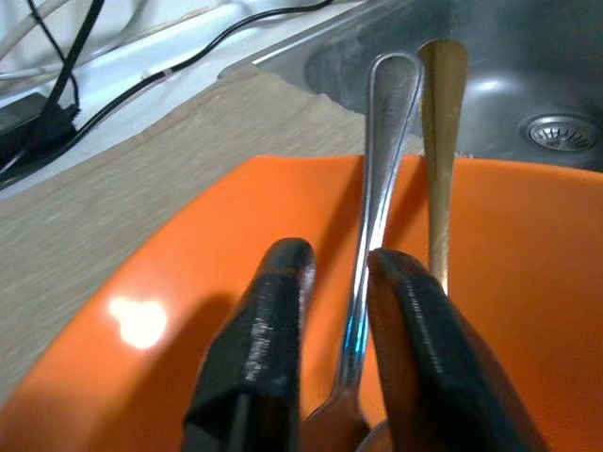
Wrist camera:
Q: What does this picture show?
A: Two dark gripper fingers reach into an orange bowl holding a silver-coloured utensil and a gold-coloured one, with a sink and some cables behind.
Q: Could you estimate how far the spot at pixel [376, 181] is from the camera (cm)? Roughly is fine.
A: 13
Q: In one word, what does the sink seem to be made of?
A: Metal
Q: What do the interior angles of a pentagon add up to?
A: The interior angles of a pentagon add up to 540 degrees.
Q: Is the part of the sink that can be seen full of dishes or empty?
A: The visible part of the sink is empty.
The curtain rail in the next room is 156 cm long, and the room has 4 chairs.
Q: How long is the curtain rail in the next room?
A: 156 cm
